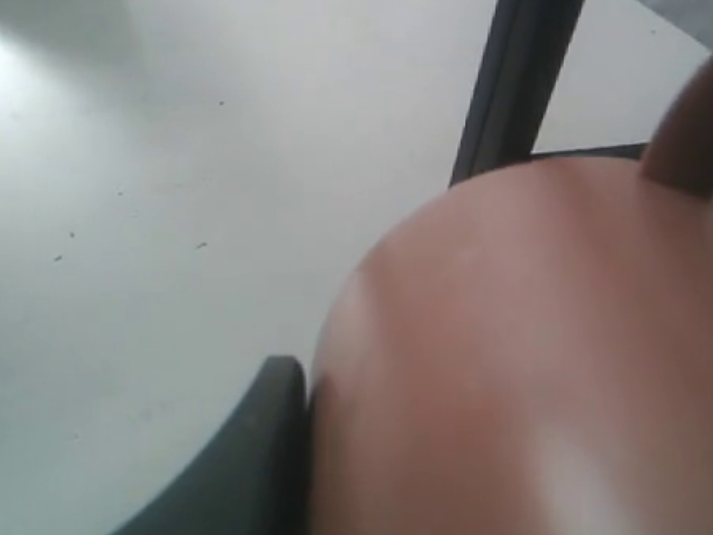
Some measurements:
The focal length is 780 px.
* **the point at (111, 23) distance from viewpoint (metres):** 0.568
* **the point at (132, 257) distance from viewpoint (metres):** 0.423
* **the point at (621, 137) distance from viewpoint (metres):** 0.537
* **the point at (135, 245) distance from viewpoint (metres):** 0.429
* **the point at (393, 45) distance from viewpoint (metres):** 0.581
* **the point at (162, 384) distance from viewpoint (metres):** 0.375
